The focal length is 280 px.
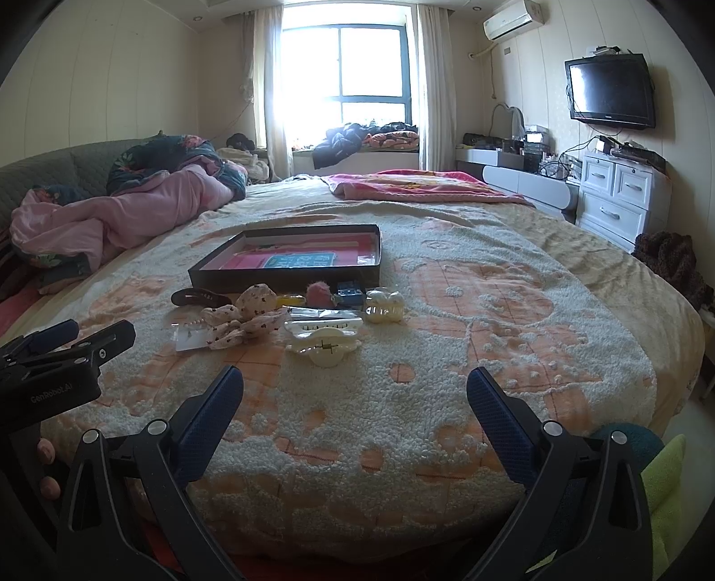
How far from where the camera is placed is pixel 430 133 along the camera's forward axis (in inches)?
99.25

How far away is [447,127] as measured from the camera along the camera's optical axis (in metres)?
2.542

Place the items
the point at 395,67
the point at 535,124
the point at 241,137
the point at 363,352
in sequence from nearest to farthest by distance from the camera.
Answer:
the point at 363,352, the point at 535,124, the point at 241,137, the point at 395,67

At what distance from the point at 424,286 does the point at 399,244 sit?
18.4cm

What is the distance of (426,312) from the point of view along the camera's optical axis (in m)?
0.322

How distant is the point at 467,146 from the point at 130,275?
309.2cm

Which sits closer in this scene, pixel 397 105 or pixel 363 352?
pixel 363 352

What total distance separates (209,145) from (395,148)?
207.3 centimetres

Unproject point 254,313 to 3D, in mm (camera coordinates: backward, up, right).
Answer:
(-288, -25, -114)

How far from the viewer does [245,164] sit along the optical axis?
2098 millimetres

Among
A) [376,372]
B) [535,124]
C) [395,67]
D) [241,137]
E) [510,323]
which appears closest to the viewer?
[376,372]

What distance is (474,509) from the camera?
0.135m

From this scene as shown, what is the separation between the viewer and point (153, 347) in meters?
0.257

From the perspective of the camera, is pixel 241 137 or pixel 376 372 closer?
pixel 376 372

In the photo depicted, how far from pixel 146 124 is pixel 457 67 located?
3.247 metres

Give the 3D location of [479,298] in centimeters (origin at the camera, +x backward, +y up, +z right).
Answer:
(-33.8, -1.1, 16.0)

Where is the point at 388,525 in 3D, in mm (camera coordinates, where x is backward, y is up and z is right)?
(-135, -158, 21)

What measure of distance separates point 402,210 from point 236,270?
53.7cm

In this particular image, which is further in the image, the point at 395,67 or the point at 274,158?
the point at 395,67

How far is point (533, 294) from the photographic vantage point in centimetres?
33.8

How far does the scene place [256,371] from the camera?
0.231 meters

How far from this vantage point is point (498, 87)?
6.957 feet

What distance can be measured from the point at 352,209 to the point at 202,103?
2.982 metres
